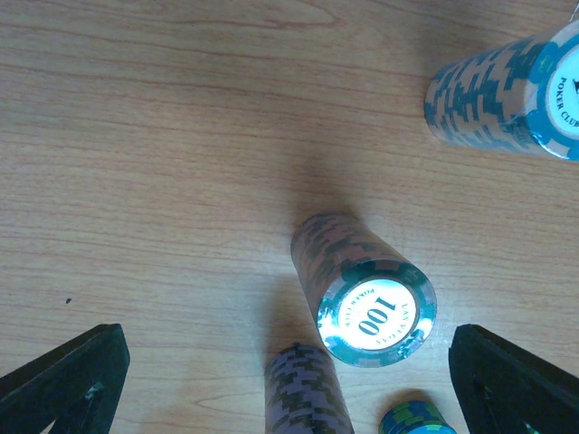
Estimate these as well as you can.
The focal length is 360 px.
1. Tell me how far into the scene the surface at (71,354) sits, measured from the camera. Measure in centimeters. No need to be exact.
~7 centimeters.
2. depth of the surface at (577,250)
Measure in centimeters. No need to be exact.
~19 centimeters.
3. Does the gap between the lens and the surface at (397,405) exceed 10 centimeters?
Yes.
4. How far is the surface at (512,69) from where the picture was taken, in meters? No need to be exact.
~0.11 meters.
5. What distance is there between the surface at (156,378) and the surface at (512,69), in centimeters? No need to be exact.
~21 centimeters.
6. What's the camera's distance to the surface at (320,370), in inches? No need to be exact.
~7 inches.
